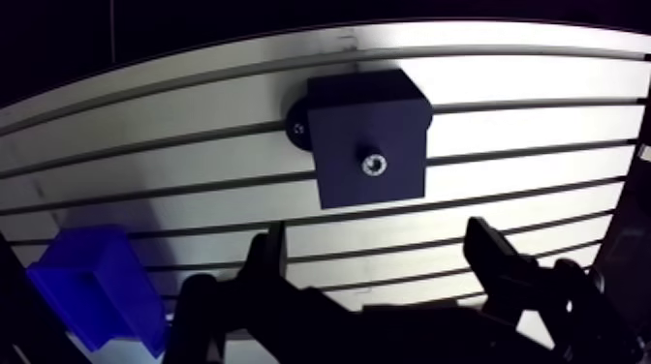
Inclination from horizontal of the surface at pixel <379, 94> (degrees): 90°
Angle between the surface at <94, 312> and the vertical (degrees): 2°
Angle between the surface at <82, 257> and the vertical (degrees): 5°
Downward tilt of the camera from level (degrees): 57°
